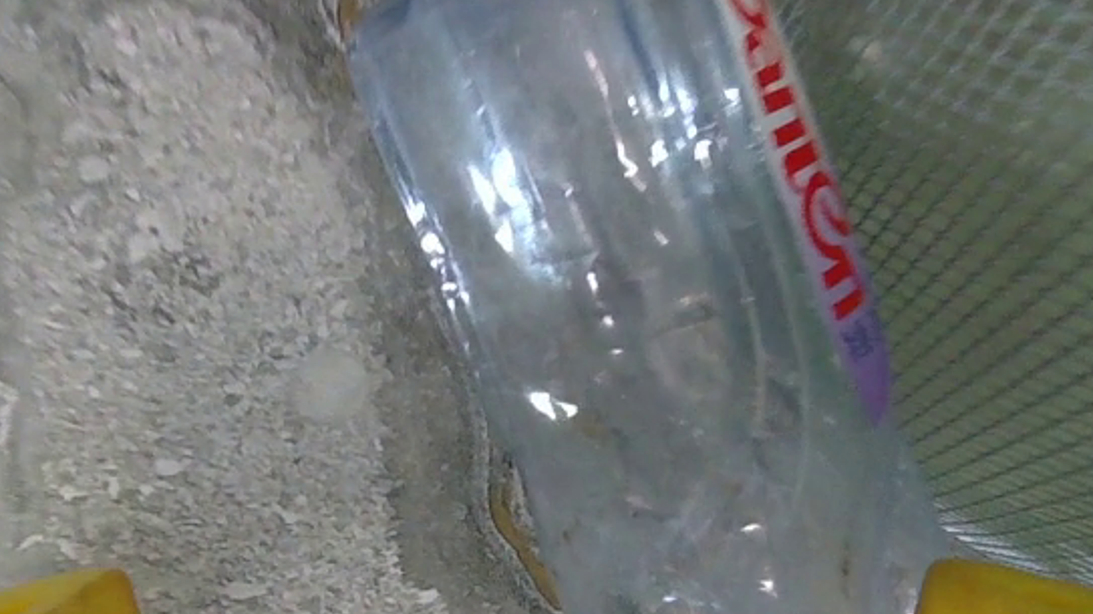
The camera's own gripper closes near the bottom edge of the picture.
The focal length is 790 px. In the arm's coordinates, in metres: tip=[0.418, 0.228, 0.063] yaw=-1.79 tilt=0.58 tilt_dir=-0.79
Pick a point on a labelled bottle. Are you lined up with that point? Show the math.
Labelled bottle: at (580, 85)
Where the gripper would land: (445, 527)
Gap right in the picture: about 0.005 m
Gap up in the picture: about 0.061 m
Picture right, in the arm's axes = (cos(yaw), sin(yaw)) = (cos(-1.79), sin(-1.79)) = (-0.217, -0.976)
Picture up, in the arm's axes = (-sin(yaw), cos(yaw)) = (0.976, -0.217)
Move = gap right * picture right + gap up * picture up = 0.005 * (-0.217, -0.976) + 0.061 * (0.976, -0.217) = (0.058, -0.018) m
Goal = tip + move = (0.418, 0.228) + (0.058, -0.018) = (0.476, 0.210) m
Distance to move = sqrt(0.058^2 + (-0.018)^2) = 0.061 m
Lined up (within 0.02 m)? 0.061 >= 0.02, so no
